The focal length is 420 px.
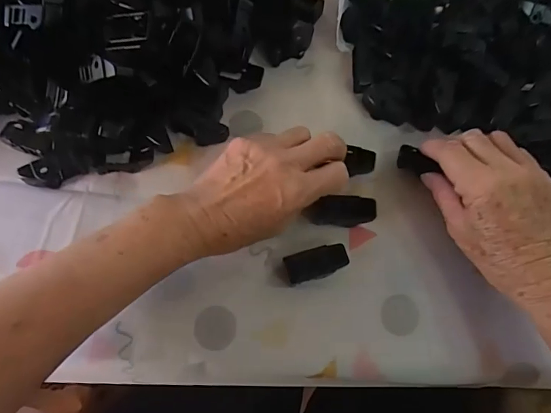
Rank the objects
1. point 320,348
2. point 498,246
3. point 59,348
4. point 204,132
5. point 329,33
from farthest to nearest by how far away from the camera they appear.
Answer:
point 329,33, point 204,132, point 320,348, point 498,246, point 59,348

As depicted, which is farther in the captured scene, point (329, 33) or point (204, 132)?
point (329, 33)

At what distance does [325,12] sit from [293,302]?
28.6cm

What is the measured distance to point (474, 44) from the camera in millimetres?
393

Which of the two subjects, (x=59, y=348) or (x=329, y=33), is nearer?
(x=59, y=348)

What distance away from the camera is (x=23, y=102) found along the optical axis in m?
0.352

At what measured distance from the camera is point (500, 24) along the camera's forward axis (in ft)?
1.303

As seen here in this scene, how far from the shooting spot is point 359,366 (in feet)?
1.065

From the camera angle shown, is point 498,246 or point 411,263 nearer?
point 498,246

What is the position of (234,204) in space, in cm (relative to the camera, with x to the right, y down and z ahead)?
(-3.0, -0.2, 29.8)

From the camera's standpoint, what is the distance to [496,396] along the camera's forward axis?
1.503 feet

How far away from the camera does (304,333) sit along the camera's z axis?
0.328 m

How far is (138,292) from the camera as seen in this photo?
0.891 feet

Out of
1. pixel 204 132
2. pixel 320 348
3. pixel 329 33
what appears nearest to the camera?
pixel 320 348

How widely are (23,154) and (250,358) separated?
25.2cm

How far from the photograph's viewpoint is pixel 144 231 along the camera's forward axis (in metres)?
0.280

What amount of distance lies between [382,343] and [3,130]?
363mm

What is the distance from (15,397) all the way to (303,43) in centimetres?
36.3

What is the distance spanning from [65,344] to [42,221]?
0.119 m

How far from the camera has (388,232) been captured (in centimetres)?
35.2

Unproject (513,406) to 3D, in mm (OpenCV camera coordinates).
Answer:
(250, 210, 438)

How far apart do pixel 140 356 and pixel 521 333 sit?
11.61 inches

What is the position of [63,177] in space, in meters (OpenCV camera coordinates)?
(-0.180, -0.025, 0.355)
